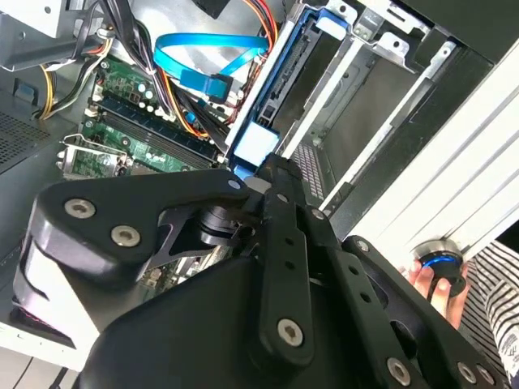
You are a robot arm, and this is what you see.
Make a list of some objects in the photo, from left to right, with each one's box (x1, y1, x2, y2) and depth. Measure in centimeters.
1. green motherboard: [72, 121, 194, 177], 38.1 cm
2. green motherboard: [98, 58, 158, 109], 33.4 cm
3. blue flat cable: [154, 33, 268, 101], 15.5 cm

